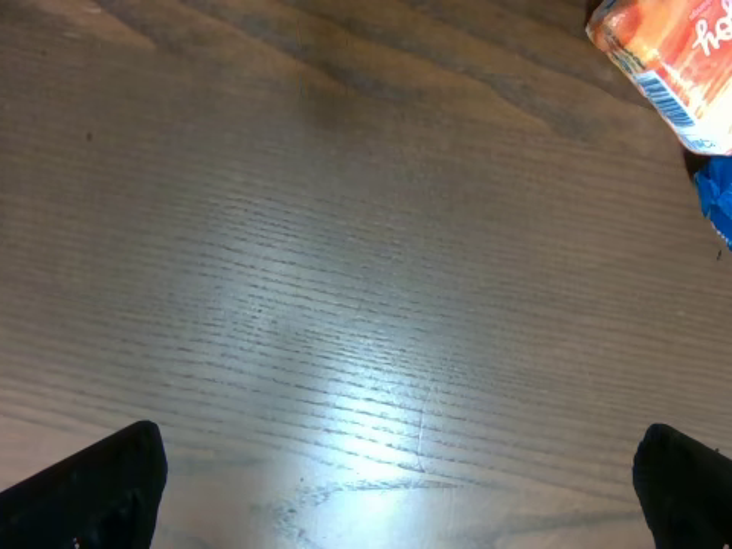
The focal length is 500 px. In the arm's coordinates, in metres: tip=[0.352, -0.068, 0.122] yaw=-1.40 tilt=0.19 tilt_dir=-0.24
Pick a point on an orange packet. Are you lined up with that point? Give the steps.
Orange packet: at (717, 55)
Going straight down, the gripper lands at: (372, 266)
Gap right in the picture ≈ 0.123 m
Gap up in the picture ≈ 0.086 m
Picture right, in the arm's axes = (cos(yaw), sin(yaw)) = (cos(-1.40), sin(-1.40)) = (0.170, -0.985)
Picture up, in the arm's axes = (-sin(yaw), cos(yaw)) = (0.985, 0.170)
Move = gap right × picture right + gap up × picture up = 0.123 × (0.170, -0.985) + 0.086 × (0.985, 0.170) = (0.106, -0.107) m
New position = tip + move = (0.352, -0.068) + (0.106, -0.107) = (0.458, -0.175) m
Distance to move = √(0.106² + (-0.107)²) = 0.151 m
Lined up (within 0.02 m)? 0.151 ≥ 0.02, so no
